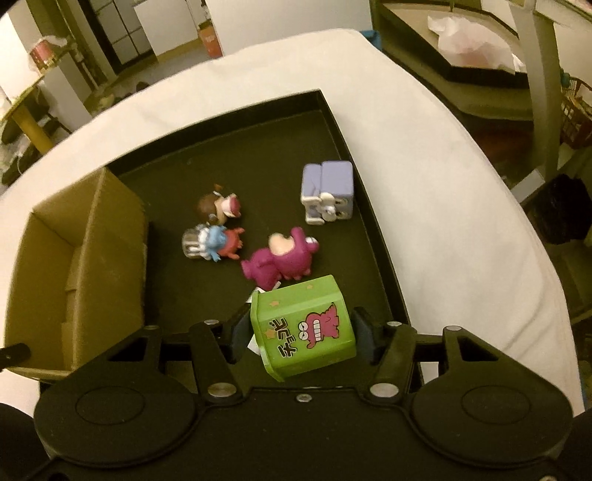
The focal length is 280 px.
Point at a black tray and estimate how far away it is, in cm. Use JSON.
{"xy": [255, 151], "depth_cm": 31.0}
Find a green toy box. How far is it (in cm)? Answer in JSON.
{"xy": [303, 329], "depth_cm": 12.0}
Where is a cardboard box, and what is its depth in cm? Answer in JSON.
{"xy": [70, 274], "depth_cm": 26.0}
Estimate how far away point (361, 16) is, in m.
1.137
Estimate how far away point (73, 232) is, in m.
0.266
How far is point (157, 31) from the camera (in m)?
1.655
